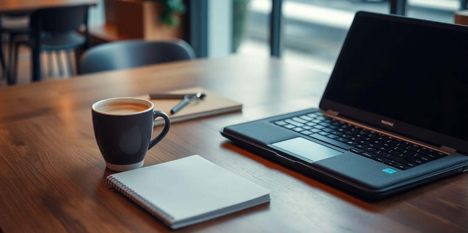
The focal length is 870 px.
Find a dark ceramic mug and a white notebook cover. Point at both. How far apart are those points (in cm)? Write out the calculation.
Dark ceramic mug: at (126, 133), depth ≈ 115.5 cm
White notebook cover: at (188, 190), depth ≈ 110.7 cm
Offset across the image ≈ 11.2 cm
Depth offset = 115.5 - 110.7 = 4.8 cm
Total distance = √(offset across the image² + depth offset²) = √(11.2² + 4.8²) = 12.2 cm
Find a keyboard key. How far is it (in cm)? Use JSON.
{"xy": [331, 141], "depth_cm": 125.4}
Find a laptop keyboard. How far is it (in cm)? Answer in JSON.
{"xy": [361, 140], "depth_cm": 125.4}
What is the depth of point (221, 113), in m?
1.458
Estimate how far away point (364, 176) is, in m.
1.122
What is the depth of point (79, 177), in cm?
117.6
